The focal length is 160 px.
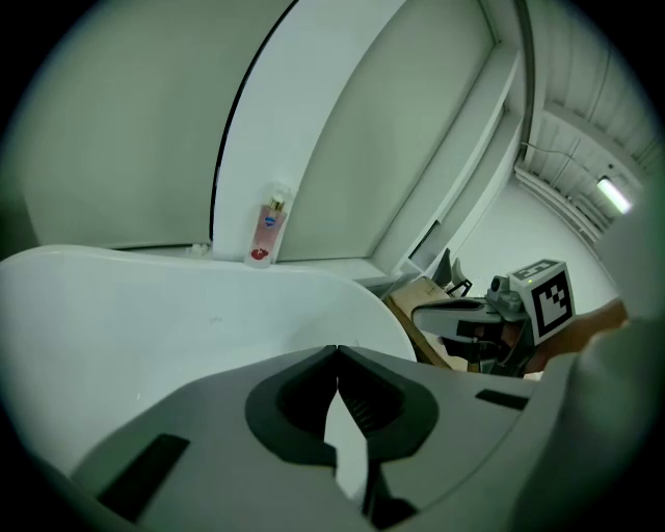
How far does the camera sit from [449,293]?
162.8 cm

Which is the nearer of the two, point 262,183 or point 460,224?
point 262,183

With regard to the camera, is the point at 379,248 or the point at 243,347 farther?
the point at 379,248

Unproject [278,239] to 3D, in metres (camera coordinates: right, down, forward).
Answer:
(-0.170, -0.088, 0.465)

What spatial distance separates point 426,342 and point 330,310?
41.6 cm

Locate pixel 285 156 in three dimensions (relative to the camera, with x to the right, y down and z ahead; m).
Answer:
(-0.116, -0.266, 0.319)

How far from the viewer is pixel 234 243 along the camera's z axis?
40.0cm

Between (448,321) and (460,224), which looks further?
(460,224)

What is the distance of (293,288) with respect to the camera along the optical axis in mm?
571

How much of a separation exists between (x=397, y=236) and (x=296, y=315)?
82.3 centimetres

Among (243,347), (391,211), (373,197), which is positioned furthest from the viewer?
(391,211)

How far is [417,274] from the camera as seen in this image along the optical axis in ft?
5.23

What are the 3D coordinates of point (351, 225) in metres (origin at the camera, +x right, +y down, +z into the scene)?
(0.096, -0.231, 0.842)

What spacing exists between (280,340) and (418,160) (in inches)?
47.22

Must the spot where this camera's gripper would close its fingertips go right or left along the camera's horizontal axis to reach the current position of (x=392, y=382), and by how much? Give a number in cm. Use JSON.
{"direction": "right", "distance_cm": 2.0}

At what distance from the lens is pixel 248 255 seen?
42.2 cm

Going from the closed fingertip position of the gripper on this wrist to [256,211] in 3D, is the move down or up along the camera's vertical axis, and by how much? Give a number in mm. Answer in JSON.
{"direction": "up", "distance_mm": 201}

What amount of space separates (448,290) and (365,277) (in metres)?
1.44

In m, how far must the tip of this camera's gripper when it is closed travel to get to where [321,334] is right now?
0.65

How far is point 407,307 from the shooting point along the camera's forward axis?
0.66m

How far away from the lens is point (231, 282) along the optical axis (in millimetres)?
418

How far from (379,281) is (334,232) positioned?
515 millimetres

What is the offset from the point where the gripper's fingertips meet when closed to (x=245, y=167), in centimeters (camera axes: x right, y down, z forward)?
(-20.8, -28.0, 18.2)

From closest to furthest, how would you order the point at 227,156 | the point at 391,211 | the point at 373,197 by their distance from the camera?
the point at 227,156
the point at 373,197
the point at 391,211

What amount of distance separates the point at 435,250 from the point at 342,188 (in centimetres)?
144.2

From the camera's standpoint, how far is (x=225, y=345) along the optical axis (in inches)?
19.54

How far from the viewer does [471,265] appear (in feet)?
7.45
